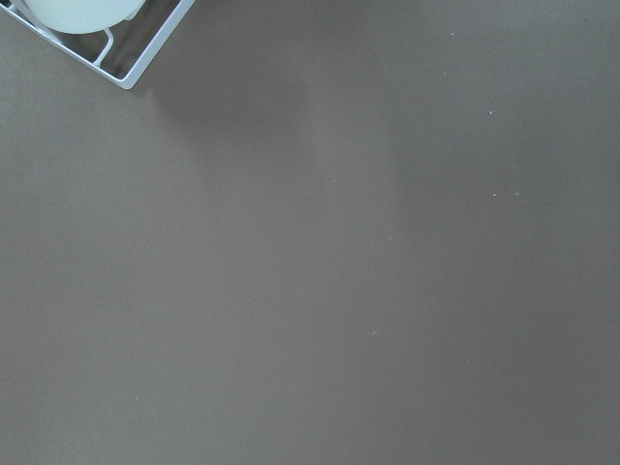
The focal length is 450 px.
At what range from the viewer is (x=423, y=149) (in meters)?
0.348

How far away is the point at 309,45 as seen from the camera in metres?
0.353

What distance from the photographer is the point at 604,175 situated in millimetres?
352

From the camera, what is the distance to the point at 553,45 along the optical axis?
36.1 centimetres

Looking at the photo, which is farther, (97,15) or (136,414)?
(136,414)

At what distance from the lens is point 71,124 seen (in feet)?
1.114

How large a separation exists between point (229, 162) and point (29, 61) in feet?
0.565

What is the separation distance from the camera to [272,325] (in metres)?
0.330

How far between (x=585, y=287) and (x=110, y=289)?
355 mm

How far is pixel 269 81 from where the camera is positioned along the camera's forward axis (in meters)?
0.349

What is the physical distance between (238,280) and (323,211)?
8.1 cm

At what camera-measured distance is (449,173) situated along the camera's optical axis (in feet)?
1.139

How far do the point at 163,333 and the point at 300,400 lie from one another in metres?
0.111

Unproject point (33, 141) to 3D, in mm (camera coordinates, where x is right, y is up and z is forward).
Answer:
(-208, 70, 337)

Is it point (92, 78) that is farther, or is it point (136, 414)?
point (92, 78)

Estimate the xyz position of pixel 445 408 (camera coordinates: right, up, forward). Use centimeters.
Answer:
(9.9, -12.7, 33.0)

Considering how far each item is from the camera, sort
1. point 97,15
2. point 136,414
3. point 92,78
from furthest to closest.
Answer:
1. point 92,78
2. point 136,414
3. point 97,15

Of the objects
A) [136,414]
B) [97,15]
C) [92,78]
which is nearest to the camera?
[97,15]

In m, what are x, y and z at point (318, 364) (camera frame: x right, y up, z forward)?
(0.006, -0.095, 0.329)

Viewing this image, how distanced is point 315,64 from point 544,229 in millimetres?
218

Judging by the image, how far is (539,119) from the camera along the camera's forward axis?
13.95 inches

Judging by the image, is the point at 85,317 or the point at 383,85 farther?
the point at 383,85

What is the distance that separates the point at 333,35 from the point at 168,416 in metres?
0.312
